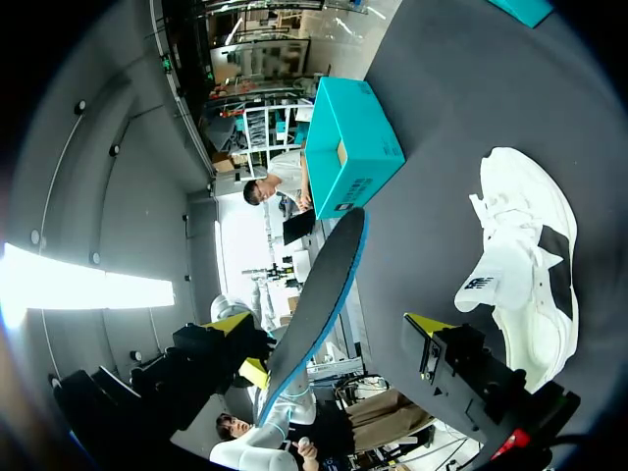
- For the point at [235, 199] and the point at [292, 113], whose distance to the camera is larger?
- the point at [235, 199]
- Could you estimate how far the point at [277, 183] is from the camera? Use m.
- 1.62 metres
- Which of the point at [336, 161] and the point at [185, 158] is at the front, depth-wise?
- the point at [336, 161]
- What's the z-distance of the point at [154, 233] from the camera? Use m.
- 2.82 metres
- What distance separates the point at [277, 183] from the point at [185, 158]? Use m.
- 3.31 metres
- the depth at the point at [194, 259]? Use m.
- 4.23 metres
